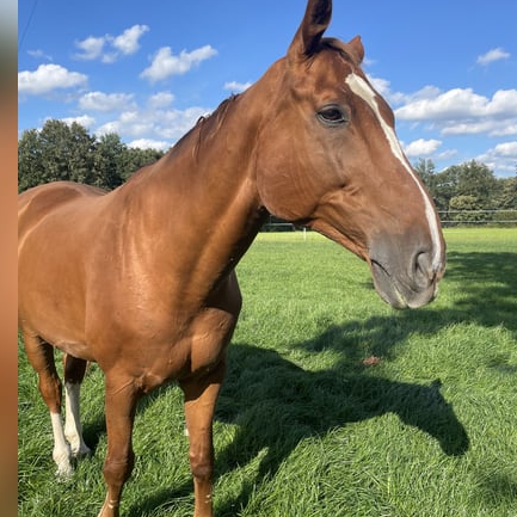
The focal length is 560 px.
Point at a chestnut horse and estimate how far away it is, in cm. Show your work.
Location: (195, 244)
Edges: (51, 406), (376, 96)
Span in the image = sqrt((376 - 51)^2 + (406 - 96)^2) = 449 px
Physical span ≈ 150.0 cm
Depth = focal length * physical span / span in the image = 560 * 150.0 / 449 = 187.1 cm
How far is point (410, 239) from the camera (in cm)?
146.6
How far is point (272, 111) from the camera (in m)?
1.638
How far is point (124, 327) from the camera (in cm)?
196.7
